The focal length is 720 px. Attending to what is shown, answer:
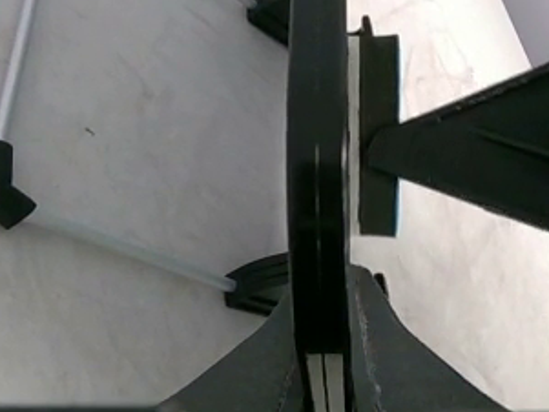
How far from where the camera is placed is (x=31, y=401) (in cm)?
20.1

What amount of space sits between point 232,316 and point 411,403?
195mm

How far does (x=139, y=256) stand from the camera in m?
0.244

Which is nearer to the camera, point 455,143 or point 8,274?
point 8,274

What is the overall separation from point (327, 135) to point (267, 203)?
0.236 meters

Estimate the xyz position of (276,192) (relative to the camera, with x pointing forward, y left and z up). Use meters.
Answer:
(0.317, -0.001, 0.006)

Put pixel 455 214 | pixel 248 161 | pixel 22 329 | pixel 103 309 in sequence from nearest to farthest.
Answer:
pixel 22 329 → pixel 103 309 → pixel 248 161 → pixel 455 214

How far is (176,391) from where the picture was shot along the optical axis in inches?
9.36

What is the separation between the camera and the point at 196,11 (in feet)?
1.056

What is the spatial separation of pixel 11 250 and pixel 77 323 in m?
0.029

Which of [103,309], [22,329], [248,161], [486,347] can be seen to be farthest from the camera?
[486,347]

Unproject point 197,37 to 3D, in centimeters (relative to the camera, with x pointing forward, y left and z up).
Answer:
(31.6, 3.3, 7.4)

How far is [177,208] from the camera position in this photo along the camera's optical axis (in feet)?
0.882

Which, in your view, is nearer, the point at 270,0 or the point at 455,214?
the point at 270,0

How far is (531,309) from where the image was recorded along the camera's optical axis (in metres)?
0.493

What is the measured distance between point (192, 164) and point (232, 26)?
9.0 centimetres

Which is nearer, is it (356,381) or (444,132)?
(356,381)

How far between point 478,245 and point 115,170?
286 mm

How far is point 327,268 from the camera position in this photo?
8.5 cm

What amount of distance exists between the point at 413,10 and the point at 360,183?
12.69 inches

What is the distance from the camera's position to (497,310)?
449mm

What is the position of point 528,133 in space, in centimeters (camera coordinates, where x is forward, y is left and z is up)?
(22.9, -8.3, 2.4)

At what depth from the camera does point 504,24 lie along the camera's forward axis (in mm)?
709
